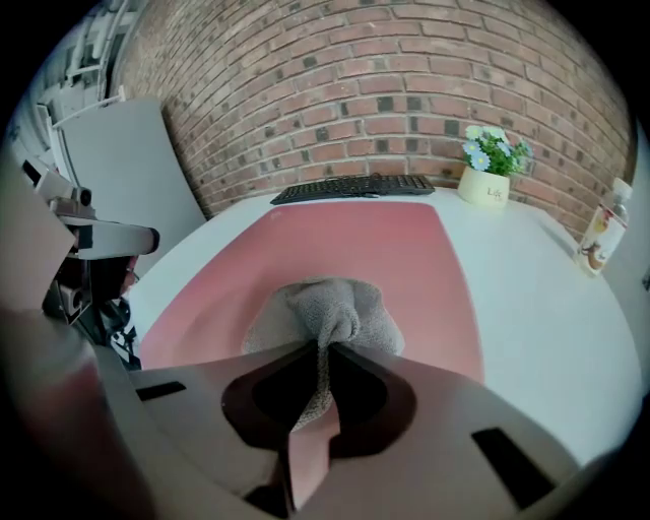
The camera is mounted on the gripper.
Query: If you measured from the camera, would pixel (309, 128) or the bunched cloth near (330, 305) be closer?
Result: bunched cloth near (330, 305)
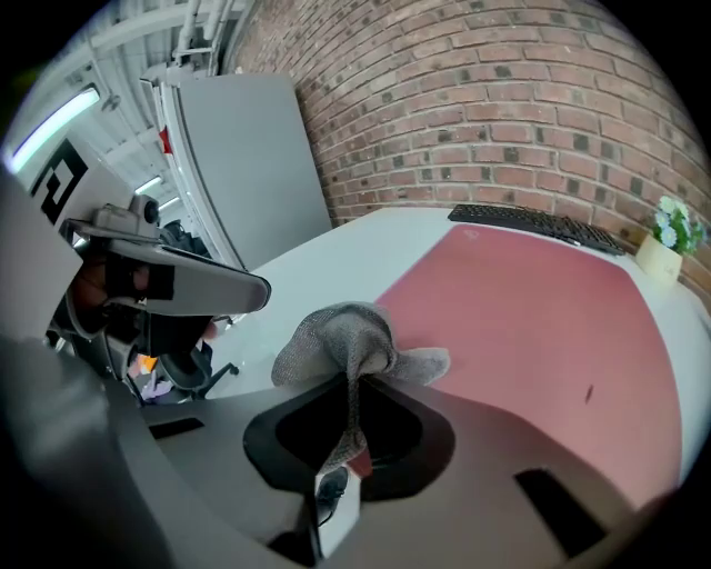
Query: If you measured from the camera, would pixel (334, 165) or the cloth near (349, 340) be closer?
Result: cloth near (349, 340)
